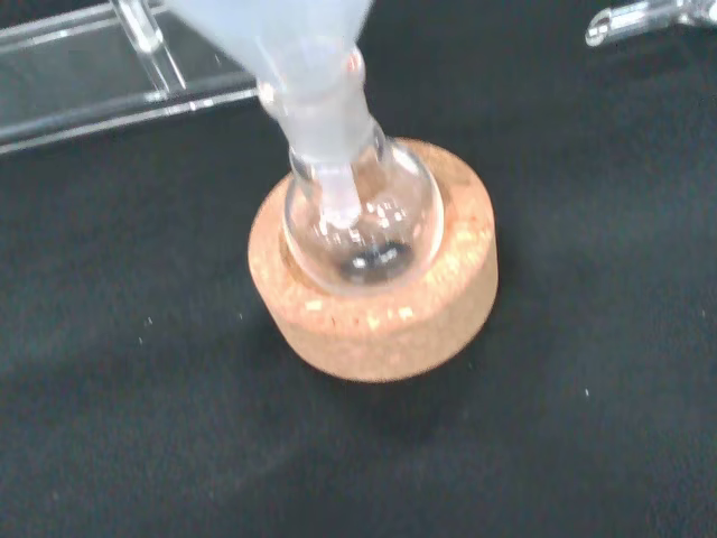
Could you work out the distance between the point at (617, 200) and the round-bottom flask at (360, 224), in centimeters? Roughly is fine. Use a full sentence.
The segment joining the point at (617, 200) and the round-bottom flask at (360, 224) has a length of 10 centimeters.

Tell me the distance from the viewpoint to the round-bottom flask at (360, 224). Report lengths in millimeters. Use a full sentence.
From where the picture was taken, the round-bottom flask at (360, 224) is about 194 millimeters away.

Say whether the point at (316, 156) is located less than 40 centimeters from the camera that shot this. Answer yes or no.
Yes

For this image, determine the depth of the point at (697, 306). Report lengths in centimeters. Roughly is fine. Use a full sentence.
In this image, the depth of the point at (697, 306) is roughly 21 centimeters.

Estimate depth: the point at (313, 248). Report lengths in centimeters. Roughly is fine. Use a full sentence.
The point at (313, 248) is at a depth of 20 centimeters.

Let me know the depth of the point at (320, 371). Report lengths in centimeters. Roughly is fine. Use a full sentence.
From the viewpoint of this photo, the point at (320, 371) is 22 centimeters away.

